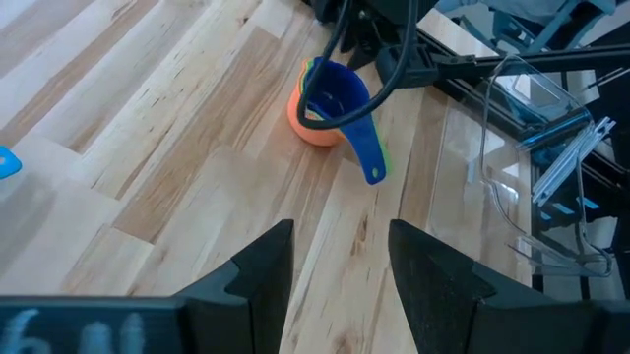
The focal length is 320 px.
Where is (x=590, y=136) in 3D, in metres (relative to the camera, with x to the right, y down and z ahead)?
(0.408, -0.065, 0.471)

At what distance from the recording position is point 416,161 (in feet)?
1.421

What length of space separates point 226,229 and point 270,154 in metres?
0.094

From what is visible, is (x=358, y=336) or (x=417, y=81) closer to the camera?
(x=417, y=81)

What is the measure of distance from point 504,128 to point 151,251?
53.7cm

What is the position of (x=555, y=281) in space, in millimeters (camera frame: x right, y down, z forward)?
(341, 146, 450)

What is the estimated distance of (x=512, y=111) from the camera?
499mm

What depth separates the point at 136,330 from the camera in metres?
0.036

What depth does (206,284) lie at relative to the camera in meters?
0.062

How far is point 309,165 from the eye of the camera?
0.364 m

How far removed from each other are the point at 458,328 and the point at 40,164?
327mm

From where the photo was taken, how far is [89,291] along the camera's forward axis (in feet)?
0.802

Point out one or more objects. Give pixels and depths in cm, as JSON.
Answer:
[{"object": "blue cup", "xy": [334, 92], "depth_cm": 35.4}]

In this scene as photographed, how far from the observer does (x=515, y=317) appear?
0.163 feet

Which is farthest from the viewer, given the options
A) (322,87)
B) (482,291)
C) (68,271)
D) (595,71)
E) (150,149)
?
(595,71)

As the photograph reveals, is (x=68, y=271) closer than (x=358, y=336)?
Yes

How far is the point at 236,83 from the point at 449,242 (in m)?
0.324

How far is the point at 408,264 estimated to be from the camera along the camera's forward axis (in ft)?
0.295
